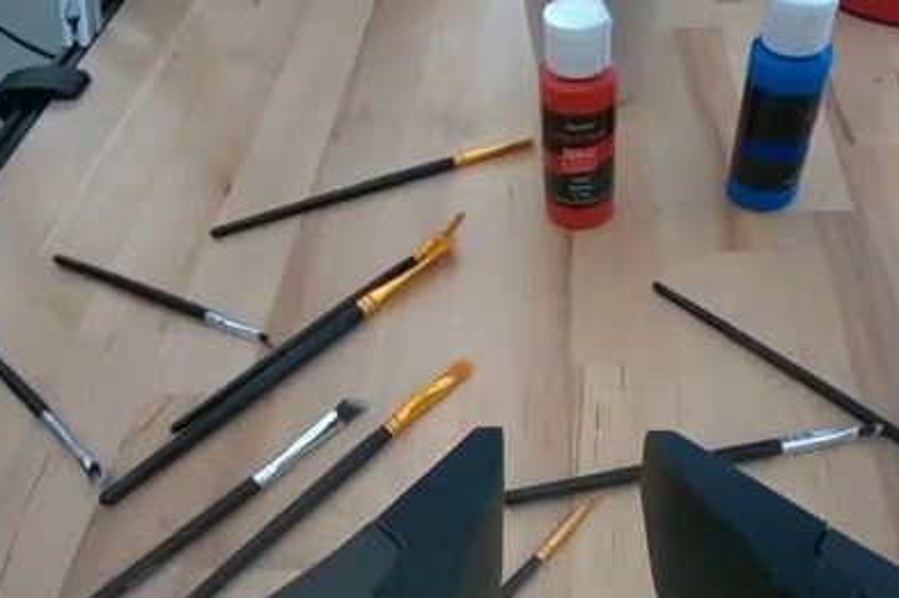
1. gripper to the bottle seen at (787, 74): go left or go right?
right
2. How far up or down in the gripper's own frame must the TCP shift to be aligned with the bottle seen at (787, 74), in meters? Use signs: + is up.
0.066
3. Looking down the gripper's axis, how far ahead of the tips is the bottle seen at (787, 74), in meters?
0.231
